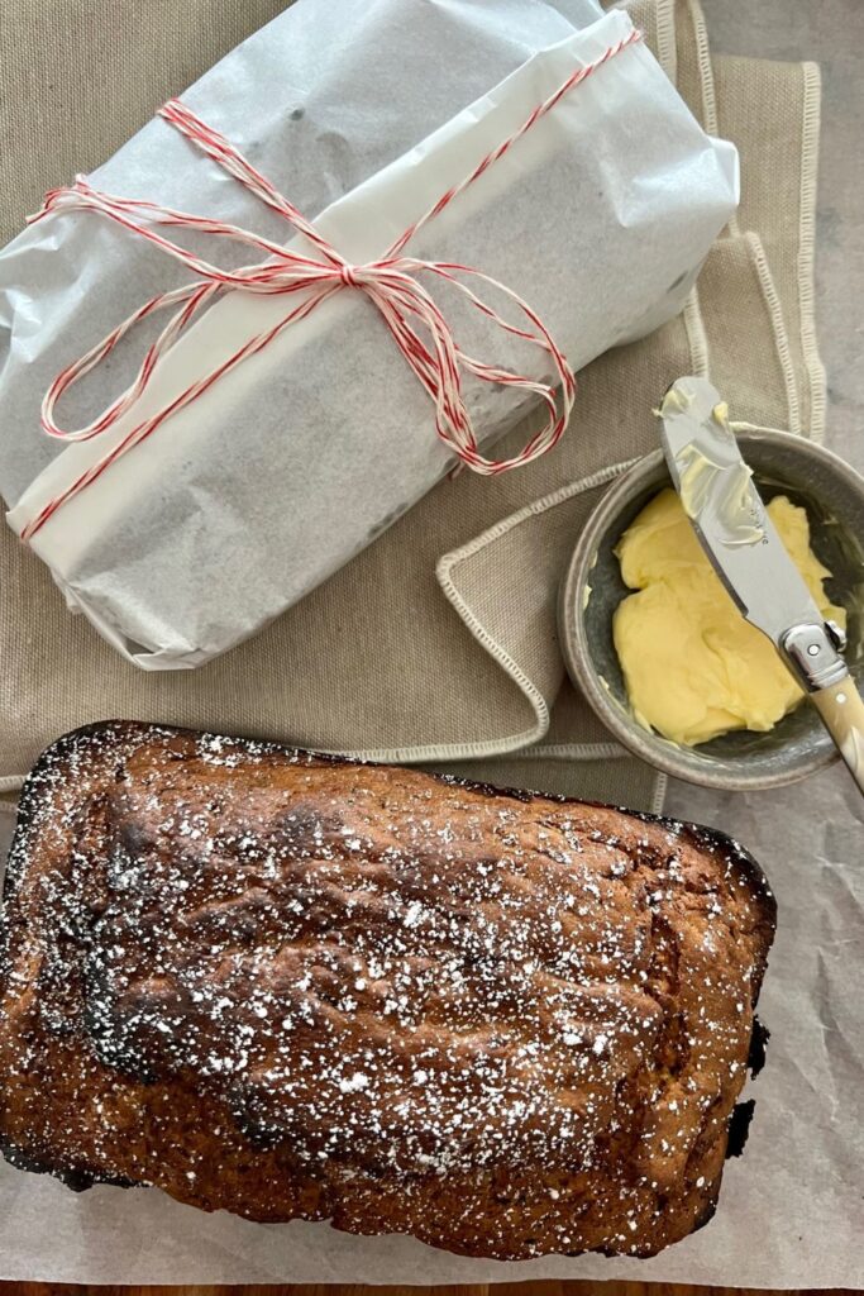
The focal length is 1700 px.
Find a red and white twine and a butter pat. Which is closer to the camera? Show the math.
Red and white twine: pixel (316, 290), depth ≈ 45.8 cm
Butter pat: pixel (701, 630), depth ≈ 50.7 cm
Comparison: 45.8 < 50.7
Closer to the camera: red and white twine
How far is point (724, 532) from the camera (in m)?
0.478
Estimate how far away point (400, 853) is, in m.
0.465
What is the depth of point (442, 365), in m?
0.465
